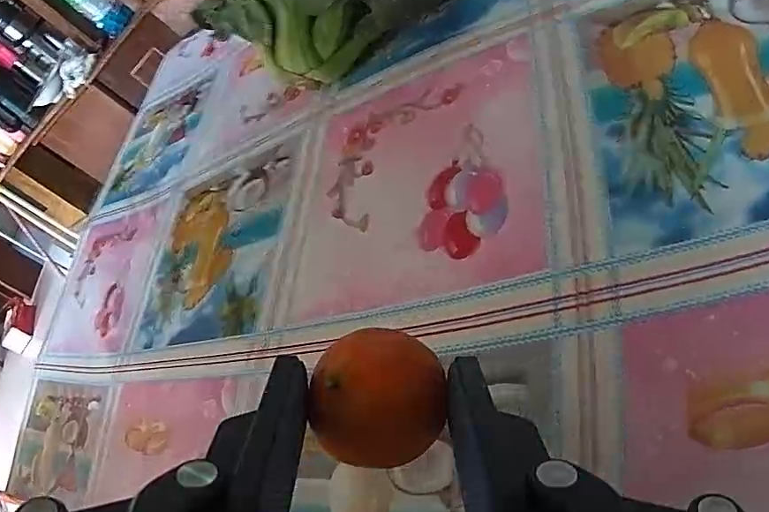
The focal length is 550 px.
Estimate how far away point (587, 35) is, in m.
0.21
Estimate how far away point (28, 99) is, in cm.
142.6
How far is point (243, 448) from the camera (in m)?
0.09
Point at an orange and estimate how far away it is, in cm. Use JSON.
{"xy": [380, 384], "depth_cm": 10.9}
